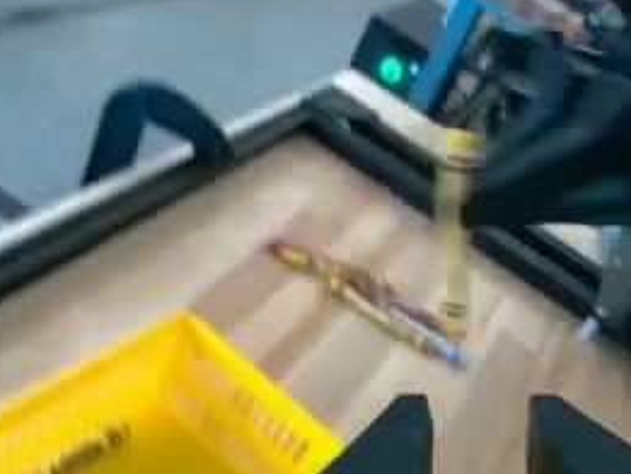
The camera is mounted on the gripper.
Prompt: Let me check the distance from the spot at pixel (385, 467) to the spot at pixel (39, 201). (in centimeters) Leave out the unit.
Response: 193.1

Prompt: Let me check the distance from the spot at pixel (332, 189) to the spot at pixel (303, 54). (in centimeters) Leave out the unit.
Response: 258.8

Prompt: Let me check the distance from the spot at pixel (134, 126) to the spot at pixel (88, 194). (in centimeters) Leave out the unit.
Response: 9.8

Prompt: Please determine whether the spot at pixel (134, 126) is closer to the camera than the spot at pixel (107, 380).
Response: No

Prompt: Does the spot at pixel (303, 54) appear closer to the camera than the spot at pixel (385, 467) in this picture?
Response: No

